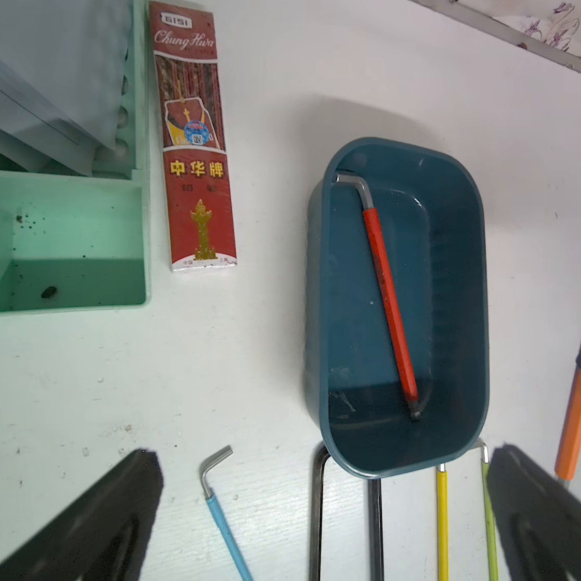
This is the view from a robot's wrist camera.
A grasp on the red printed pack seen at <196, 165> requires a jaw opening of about 4.4 centimeters.
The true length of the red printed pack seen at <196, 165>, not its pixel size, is 19.1 centimeters.
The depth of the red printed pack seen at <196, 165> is 26.8 centimeters.
